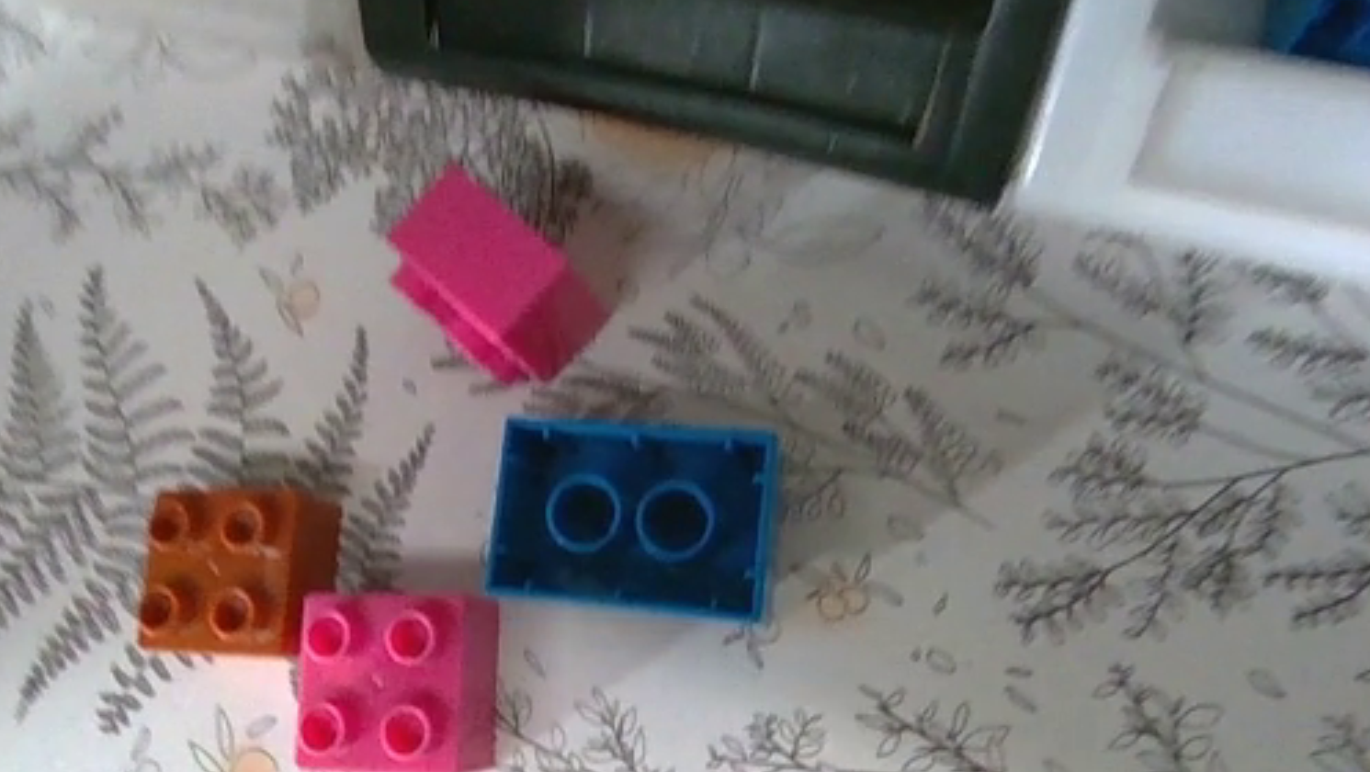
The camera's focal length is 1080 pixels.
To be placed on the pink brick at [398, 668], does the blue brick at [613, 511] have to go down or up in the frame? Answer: down
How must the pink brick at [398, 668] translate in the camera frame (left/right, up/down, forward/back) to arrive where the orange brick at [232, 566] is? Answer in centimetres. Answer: left by 3.3 centimeters / up by 1.7 centimeters / forward by 1.1 centimeters
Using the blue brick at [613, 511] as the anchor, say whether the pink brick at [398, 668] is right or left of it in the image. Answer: left
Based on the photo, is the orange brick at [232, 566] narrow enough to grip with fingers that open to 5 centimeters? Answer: yes
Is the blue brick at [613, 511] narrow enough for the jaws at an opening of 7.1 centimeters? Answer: yes
